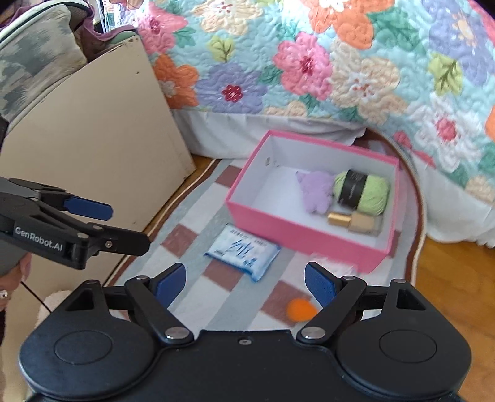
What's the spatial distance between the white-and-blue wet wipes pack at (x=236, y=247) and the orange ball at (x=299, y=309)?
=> The segment joining the white-and-blue wet wipes pack at (x=236, y=247) and the orange ball at (x=299, y=309) has a length of 168mm.
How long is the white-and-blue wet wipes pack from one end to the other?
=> The longest visible dimension of the white-and-blue wet wipes pack is 118mm.
